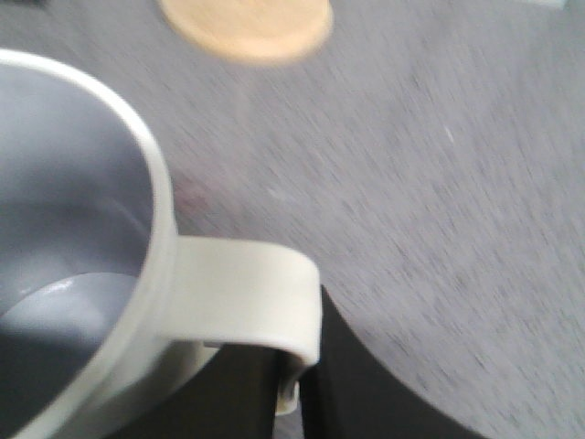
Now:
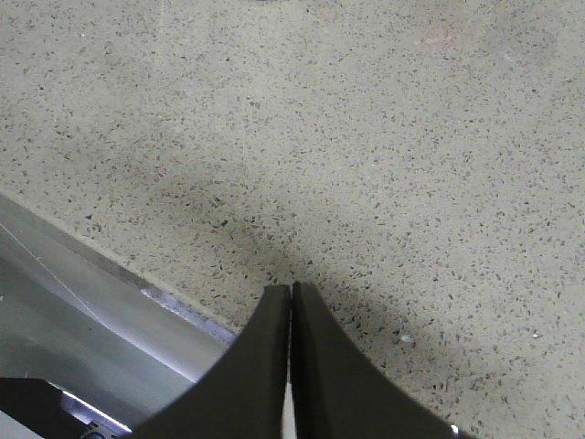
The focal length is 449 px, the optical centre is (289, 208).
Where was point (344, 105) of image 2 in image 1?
out of view
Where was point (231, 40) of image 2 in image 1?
out of view
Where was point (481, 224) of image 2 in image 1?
out of view
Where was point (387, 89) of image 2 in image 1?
out of view
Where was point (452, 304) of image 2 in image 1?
out of view
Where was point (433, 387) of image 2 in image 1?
out of view
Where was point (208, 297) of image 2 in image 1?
out of view
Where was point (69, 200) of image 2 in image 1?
out of view
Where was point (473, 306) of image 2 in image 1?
out of view
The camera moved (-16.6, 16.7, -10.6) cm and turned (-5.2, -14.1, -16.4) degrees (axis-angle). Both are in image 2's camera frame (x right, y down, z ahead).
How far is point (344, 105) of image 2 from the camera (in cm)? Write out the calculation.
In image 1: out of view, so can't triangulate
Depth ≈ 27.2 cm
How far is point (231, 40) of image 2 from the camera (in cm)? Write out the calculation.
In image 1: out of view, so can't triangulate
Depth ≈ 29.0 cm
